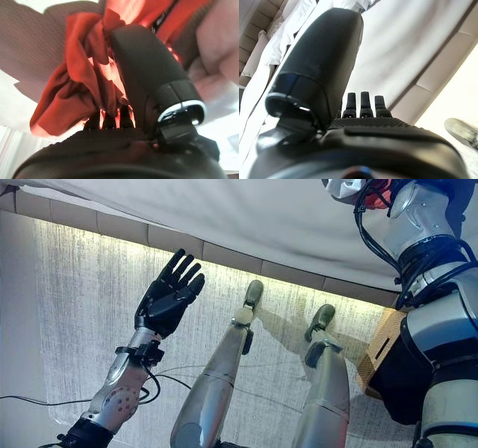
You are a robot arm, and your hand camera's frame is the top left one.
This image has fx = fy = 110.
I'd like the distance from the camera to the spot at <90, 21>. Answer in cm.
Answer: Approx. 9.0 cm.
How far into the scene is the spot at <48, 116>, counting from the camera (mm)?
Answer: Approx. 106 mm.
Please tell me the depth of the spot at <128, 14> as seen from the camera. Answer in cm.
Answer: Approx. 8.6 cm.
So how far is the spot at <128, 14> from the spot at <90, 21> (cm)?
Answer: Approx. 3.0 cm.
